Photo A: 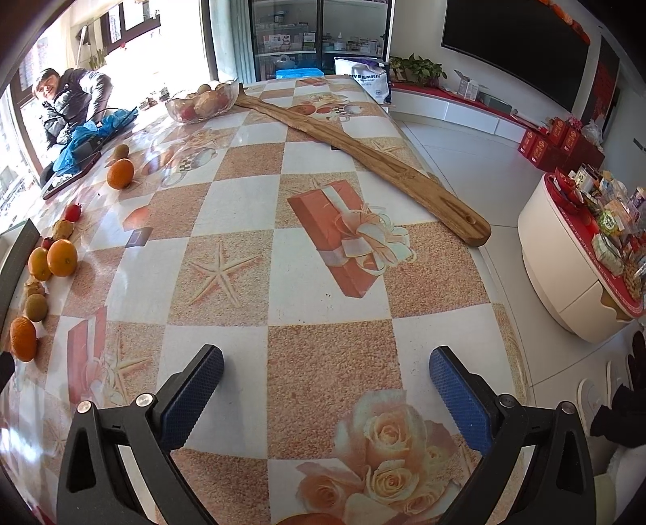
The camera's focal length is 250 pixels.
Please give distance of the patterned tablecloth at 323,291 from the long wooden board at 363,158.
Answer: 126 millimetres
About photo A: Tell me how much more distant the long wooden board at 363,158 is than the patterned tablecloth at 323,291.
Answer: 58 millimetres
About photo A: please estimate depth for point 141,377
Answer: 100 millimetres
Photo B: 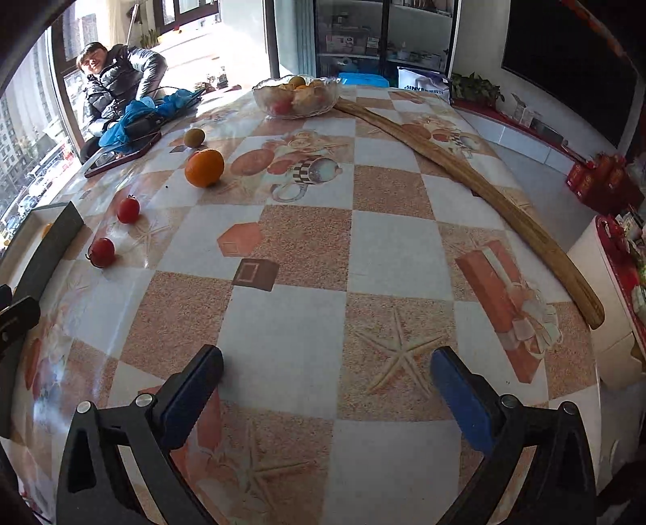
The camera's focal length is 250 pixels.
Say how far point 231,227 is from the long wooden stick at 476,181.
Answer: 205 millimetres
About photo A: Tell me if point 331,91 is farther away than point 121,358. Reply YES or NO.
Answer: YES
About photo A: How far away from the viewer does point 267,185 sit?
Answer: 185 millimetres
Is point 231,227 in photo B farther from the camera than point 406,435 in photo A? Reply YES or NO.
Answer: YES
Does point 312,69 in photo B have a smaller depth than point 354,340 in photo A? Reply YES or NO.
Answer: NO
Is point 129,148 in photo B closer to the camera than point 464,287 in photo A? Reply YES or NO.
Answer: NO
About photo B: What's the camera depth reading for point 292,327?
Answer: 120 millimetres
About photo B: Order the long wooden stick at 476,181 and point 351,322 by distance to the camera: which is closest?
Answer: point 351,322
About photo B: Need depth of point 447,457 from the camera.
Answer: 81 millimetres
